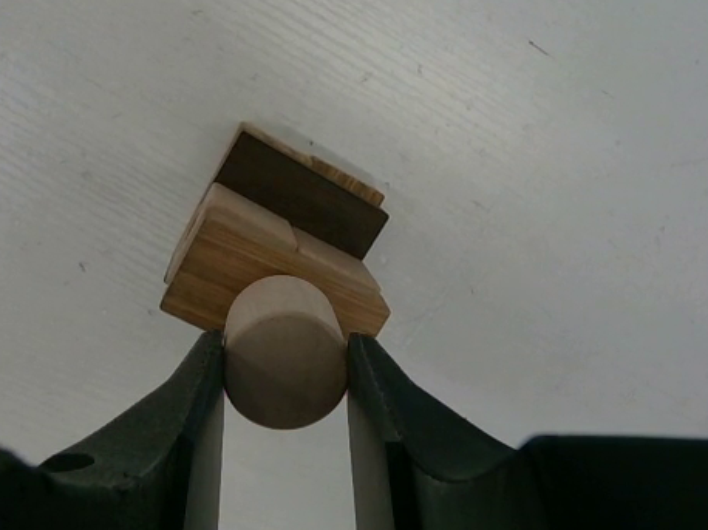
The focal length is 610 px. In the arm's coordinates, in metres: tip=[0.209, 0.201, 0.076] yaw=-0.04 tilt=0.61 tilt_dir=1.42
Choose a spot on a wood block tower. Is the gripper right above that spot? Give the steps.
Wood block tower: at (255, 258)
Where the gripper would land: (292, 332)
Gap right in the picture ~ -0.009 m
Gap up in the picture ~ 0.013 m
Picture right, in the arm's axes = (cos(yaw), sin(yaw)) = (cos(-0.04), sin(-0.04)) = (0.999, -0.040)
Picture up, in the arm's axes = (-sin(yaw), cos(yaw)) = (0.040, 0.999)
Move = gap right * picture right + gap up * picture up = -0.009 * (0.999, -0.040) + 0.013 * (0.040, 0.999) = (-0.008, 0.013) m
New position = tip + move = (0.209, 0.201) + (-0.008, 0.013) = (0.201, 0.214) m
Length of the move = sqrt((-0.008)**2 + 0.013**2) = 0.015 m
Lined up (within 0.02 m)? 0.015 < 0.02, so yes
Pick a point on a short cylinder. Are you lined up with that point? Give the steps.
Short cylinder: at (283, 362)
Where the gripper would land: (292, 332)
Gap right in the picture ~ -0.002 m
Gap up in the picture ~ -0.002 m
Picture right, in the arm's axes = (cos(yaw), sin(yaw)) = (cos(-0.04), sin(-0.04)) = (0.999, -0.040)
Picture up, in the arm's axes = (-sin(yaw), cos(yaw)) = (0.040, 0.999)
Move = gap right * picture right + gap up * picture up = -0.002 * (0.999, -0.040) + (-0.002) * (0.040, 0.999) = (-0.002, -0.002) m
New position = tip + move = (0.209, 0.201) + (-0.002, -0.002) = (0.207, 0.199) m
Length of the move = sqrt((-0.002)**2 + (-0.002)**2) = 0.003 m
Lined up (within 0.02 m)? 0.003 < 0.02, so yes
